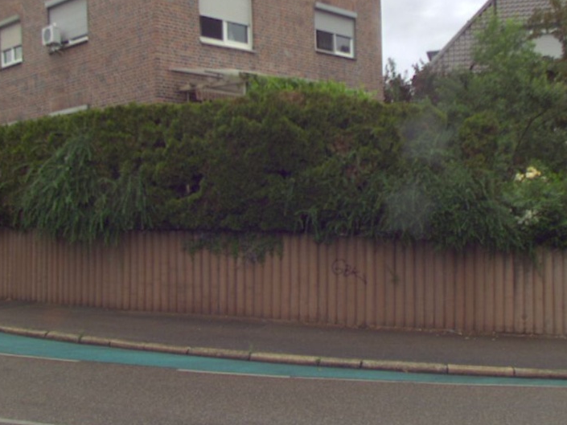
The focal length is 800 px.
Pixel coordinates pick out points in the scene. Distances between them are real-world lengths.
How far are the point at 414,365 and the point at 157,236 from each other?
673 cm

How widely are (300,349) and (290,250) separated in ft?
11.0

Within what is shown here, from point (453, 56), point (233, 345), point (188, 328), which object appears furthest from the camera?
point (453, 56)

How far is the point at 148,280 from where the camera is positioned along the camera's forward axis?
51.3 ft

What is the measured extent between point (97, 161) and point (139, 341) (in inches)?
174

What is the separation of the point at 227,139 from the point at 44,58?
29.2 feet

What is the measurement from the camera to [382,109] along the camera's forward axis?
47.0 ft

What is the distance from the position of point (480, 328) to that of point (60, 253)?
28.2 feet

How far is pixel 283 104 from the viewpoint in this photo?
1444cm

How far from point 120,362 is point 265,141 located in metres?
5.07

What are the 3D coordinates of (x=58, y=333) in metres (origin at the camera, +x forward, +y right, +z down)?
(13.43, -3.81, 1.98)

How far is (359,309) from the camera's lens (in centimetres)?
1454

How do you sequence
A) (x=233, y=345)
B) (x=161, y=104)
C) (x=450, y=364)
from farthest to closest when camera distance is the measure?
1. (x=161, y=104)
2. (x=233, y=345)
3. (x=450, y=364)

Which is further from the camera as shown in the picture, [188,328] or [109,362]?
[188,328]

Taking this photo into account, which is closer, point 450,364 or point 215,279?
point 450,364

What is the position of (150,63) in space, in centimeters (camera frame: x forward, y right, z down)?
(1809, -301, -328)

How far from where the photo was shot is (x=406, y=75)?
2756 centimetres

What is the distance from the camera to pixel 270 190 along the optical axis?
47.3 feet

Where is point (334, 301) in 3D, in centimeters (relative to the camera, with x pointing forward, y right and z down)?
(1460, 90, 158)

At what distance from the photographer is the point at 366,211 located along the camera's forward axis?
14155 millimetres

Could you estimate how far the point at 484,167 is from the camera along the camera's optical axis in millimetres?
14056

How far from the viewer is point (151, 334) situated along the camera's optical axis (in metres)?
13.2

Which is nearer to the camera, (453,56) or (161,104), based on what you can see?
(161,104)
